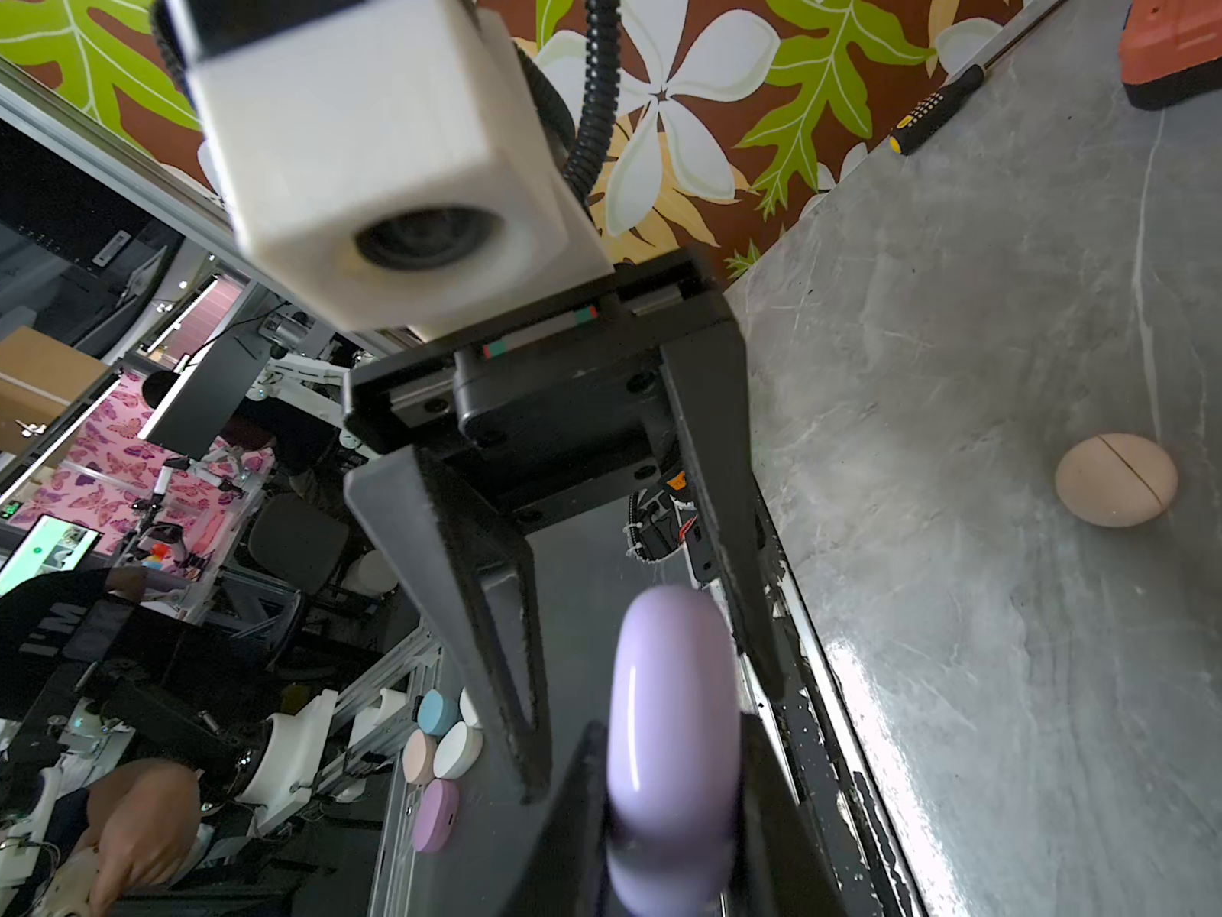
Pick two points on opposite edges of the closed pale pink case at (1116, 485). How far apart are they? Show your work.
True size ≈ 4.9 cm
Opposite edges: (1116, 432), (1116, 528)
Size in pixels = 528 - 432 = 96 px
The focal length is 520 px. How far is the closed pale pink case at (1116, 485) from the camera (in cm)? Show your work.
Distance from the camera = focal length · true size / size in pixels = 520 · 4.9 / 96 = 26.5 cm
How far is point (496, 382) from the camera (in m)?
0.130
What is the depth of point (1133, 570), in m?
0.268
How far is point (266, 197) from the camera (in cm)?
6.1
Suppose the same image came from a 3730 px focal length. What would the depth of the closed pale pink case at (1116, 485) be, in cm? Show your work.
Distance from the camera = focal length · true size / size in pixels = 3730 · 4.9 / 96 = 190.4 cm
